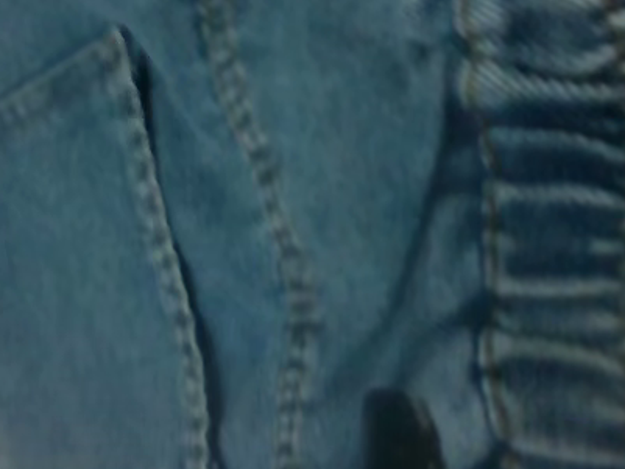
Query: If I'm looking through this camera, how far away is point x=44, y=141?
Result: It's roughly 0.251 m from the lens.
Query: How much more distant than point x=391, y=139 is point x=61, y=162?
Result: by 0.080 m
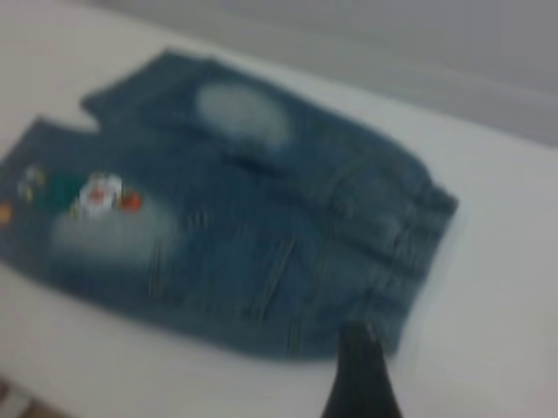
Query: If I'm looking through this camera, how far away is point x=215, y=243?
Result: It's roughly 0.556 m from the lens.
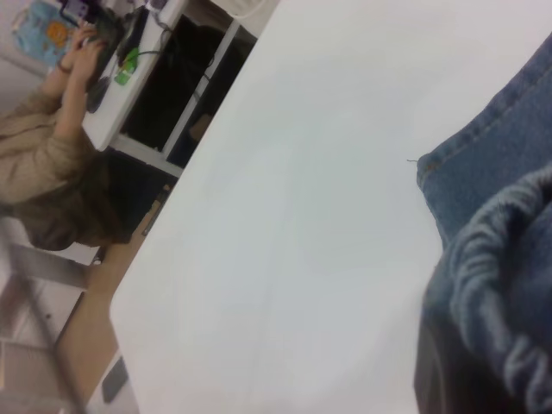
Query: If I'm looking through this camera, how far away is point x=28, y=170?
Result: It's roughly 1.816 m from the lens.
